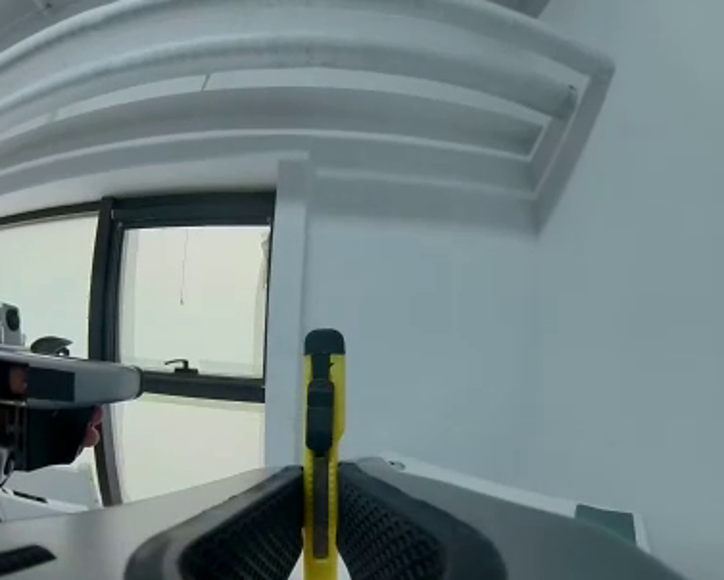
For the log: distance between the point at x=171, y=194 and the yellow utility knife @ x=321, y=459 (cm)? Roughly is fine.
Around 148 centimetres
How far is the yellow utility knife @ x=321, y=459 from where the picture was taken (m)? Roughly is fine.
Around 0.10 metres
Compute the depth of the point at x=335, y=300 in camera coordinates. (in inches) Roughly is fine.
Around 39 inches
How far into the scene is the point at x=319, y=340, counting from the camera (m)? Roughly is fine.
Around 0.11 metres
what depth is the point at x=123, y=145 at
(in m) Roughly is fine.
Around 0.93 metres
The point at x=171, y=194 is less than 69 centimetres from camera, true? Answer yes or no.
No
